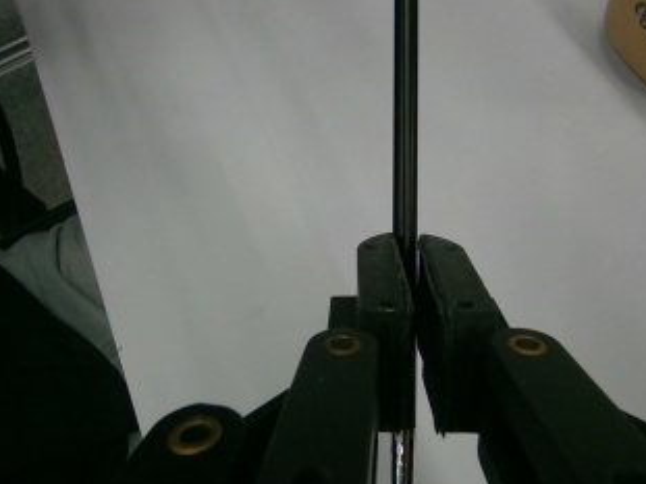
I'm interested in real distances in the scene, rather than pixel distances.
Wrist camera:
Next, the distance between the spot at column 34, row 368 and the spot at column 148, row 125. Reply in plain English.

Looks like 16.7 centimetres.

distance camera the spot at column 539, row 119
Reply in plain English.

About 22.6 centimetres.

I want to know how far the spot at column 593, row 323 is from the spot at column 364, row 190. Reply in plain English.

Just about 12.4 centimetres.

